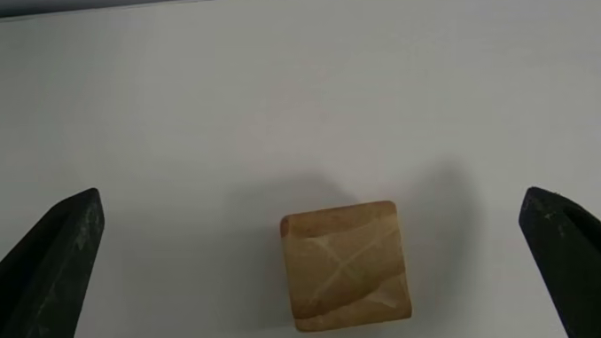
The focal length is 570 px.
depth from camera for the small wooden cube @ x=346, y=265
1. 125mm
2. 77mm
1.
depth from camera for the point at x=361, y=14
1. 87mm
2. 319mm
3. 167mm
3.
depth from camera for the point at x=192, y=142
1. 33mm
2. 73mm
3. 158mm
3.
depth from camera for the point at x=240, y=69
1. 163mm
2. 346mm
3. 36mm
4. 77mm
1.
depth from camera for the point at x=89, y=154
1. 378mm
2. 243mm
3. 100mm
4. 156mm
4.
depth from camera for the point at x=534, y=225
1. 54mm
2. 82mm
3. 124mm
3.
